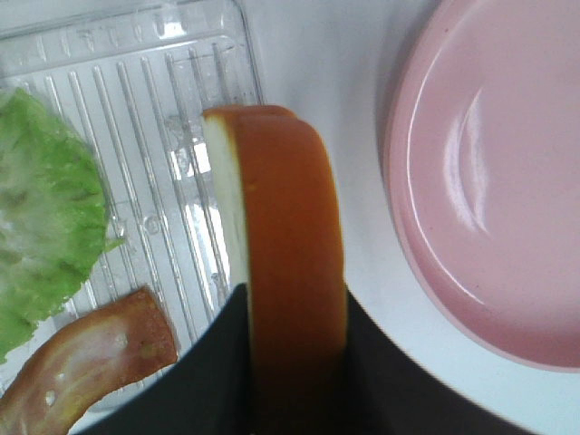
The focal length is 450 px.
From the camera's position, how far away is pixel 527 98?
21.8 centimetres

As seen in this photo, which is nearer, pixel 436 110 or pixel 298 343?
pixel 298 343

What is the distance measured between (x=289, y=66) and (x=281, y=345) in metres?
0.158

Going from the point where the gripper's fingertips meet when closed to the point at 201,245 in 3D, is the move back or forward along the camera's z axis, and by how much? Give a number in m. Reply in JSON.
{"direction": "forward", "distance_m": 0.105}

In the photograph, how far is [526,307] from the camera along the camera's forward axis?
0.771 ft

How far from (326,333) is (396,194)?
12.8 centimetres

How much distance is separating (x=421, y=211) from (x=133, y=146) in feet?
0.470

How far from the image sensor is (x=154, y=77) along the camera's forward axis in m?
0.209

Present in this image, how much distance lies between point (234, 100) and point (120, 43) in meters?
0.056

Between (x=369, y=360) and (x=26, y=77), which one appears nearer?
(x=369, y=360)

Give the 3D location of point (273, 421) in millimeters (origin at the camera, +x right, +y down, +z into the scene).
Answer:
(-3, 41, 83)

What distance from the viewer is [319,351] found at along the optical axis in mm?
84

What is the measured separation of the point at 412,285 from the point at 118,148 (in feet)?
0.541

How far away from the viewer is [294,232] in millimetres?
84

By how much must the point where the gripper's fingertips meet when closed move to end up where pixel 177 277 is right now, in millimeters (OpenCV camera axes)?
(-56, 9, 107)

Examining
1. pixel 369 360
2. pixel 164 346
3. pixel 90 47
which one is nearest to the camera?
pixel 369 360

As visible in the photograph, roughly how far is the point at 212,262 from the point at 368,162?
3.68 inches

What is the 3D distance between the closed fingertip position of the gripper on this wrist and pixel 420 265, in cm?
10.8

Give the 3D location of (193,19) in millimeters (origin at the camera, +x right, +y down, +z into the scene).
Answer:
(-43, -81, 205)

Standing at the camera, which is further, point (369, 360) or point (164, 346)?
point (164, 346)

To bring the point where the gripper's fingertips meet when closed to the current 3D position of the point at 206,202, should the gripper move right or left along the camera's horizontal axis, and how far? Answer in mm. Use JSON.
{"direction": "left", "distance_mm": 41}

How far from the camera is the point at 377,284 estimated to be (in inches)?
9.31

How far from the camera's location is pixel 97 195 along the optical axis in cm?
21.3

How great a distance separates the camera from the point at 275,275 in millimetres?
83

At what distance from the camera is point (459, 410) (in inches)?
2.54

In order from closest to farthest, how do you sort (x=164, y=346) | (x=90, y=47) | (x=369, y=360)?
(x=369, y=360)
(x=90, y=47)
(x=164, y=346)

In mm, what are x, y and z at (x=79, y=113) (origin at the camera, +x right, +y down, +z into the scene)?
(-98, -39, 211)
